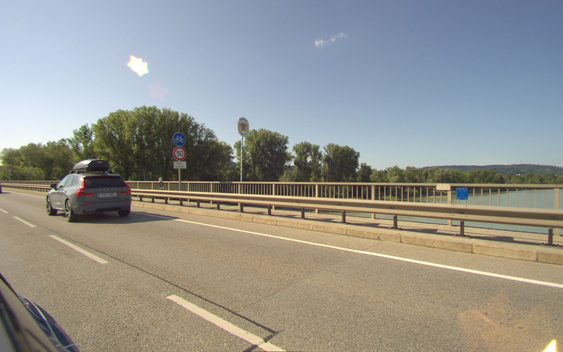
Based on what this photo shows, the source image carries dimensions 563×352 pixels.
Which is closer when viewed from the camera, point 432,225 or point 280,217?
point 432,225

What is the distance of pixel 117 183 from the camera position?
10.0 m

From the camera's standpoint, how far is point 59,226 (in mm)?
8817

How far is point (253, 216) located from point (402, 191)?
14.5 feet

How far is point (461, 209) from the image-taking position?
5.59m

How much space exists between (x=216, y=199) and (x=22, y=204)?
13886 mm

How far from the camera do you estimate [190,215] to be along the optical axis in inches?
422

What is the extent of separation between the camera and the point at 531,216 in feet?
16.1

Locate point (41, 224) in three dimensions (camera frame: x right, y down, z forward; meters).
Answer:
(-7.41, 1.52, 9.21)

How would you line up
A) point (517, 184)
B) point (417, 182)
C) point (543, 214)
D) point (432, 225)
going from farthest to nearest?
point (417, 182) > point (432, 225) > point (517, 184) > point (543, 214)

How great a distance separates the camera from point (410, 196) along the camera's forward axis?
24.8 ft

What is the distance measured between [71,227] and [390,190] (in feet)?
30.5

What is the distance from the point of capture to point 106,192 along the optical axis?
380 inches

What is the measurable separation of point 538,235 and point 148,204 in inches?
533

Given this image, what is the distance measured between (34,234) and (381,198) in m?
9.28

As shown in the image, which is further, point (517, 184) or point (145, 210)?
point (145, 210)

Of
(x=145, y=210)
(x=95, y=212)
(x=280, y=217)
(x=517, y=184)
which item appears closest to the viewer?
(x=517, y=184)

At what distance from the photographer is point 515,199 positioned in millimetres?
6115

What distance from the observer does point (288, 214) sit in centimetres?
938

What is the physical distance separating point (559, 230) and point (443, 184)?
2162mm

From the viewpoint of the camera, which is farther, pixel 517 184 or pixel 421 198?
pixel 421 198

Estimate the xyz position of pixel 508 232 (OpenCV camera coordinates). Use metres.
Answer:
(4.85, 1.18, 6.13)

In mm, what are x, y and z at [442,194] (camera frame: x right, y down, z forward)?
(4030, 465, 7133)
